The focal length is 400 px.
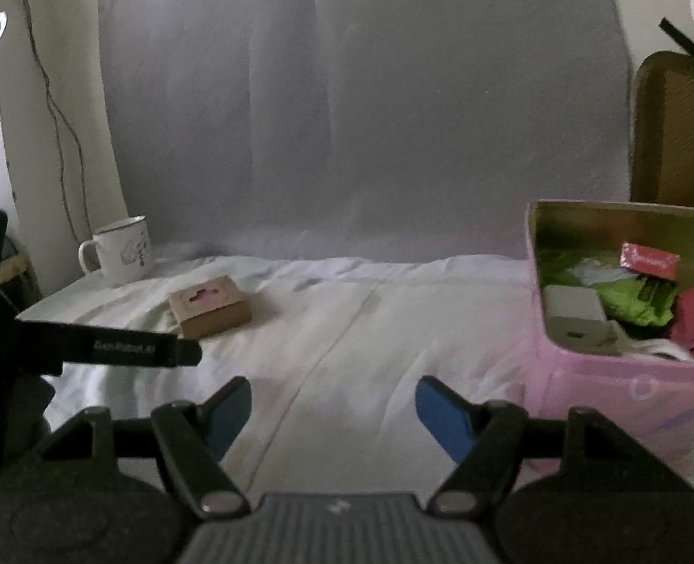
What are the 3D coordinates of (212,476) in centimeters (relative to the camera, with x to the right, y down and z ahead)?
(-2.4, 3.5, 6.2)

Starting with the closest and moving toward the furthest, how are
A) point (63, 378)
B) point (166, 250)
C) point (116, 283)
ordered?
1. point (63, 378)
2. point (116, 283)
3. point (166, 250)

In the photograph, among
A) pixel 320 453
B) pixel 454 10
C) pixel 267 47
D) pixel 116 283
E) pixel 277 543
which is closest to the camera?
pixel 277 543

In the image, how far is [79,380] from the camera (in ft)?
0.884

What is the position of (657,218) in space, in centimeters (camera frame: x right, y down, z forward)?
(33.5, -7.2, 33.0)

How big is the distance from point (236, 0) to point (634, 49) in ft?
1.615

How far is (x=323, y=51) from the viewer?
419 mm

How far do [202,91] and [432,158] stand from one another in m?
0.333

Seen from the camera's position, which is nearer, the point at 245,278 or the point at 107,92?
the point at 245,278

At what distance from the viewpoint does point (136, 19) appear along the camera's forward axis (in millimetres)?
471

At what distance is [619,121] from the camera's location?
33.4cm

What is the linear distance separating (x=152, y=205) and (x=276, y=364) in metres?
0.459

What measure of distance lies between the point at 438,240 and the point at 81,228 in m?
0.670

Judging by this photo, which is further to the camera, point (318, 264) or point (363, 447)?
point (318, 264)

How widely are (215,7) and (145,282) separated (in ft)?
1.292

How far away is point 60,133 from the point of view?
1.941 ft

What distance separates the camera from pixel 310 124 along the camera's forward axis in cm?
46.3

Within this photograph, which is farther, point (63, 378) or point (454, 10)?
point (454, 10)

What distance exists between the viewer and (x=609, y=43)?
0.993 feet

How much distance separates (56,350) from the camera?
15.2cm

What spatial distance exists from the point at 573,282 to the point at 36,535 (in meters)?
0.343

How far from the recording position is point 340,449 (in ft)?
0.652

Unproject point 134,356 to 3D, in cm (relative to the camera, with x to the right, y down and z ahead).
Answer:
(-11.1, 3.8, 18.4)
